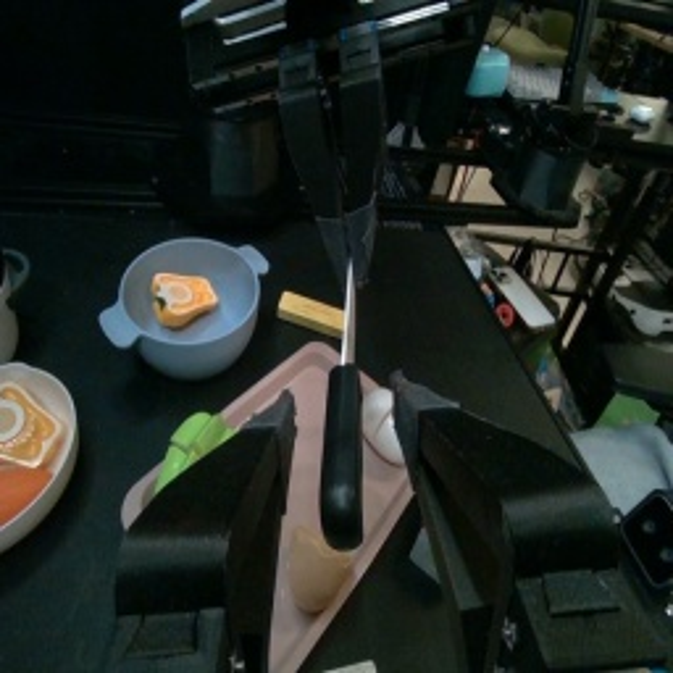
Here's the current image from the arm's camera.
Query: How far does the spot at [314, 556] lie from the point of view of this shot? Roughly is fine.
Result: 254 millimetres
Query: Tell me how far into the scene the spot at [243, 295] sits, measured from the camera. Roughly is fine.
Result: 407 millimetres
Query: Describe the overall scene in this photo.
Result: Black robot grippers reach over a dark table set with bowls, a pink tray and colourful items that look like toy food. A knife with a black handle is in the middle, above the tray. A cluttered room with equipment is visible in the background on the right.
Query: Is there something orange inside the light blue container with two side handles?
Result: Yes, there is an orange piece inside it.
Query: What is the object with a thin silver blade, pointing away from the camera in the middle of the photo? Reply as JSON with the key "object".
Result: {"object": "knife"}
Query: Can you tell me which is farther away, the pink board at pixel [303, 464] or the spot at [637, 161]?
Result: the spot at [637, 161]
